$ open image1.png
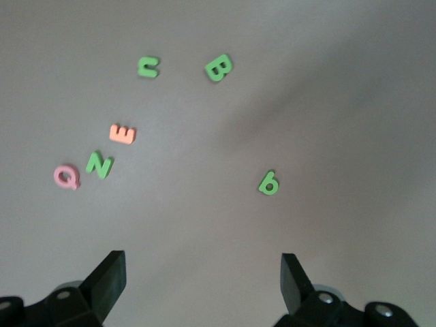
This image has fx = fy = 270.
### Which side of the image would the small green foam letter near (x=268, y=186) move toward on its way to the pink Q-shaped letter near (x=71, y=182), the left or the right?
Left

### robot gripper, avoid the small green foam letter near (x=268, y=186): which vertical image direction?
Down

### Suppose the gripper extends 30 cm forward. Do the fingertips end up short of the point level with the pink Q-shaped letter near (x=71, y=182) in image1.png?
No

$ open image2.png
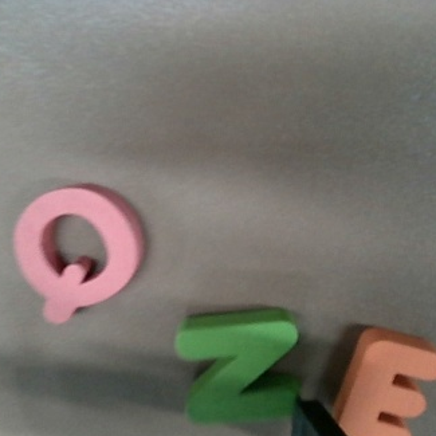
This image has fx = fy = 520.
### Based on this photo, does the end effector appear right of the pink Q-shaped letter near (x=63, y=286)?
Yes

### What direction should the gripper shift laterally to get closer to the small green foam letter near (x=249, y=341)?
Right

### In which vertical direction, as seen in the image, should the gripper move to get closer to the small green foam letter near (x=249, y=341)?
Up

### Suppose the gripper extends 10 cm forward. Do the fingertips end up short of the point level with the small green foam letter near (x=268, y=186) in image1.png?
Yes

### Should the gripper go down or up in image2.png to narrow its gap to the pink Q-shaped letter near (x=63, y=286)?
Up

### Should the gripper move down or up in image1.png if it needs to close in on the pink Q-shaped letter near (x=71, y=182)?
Up

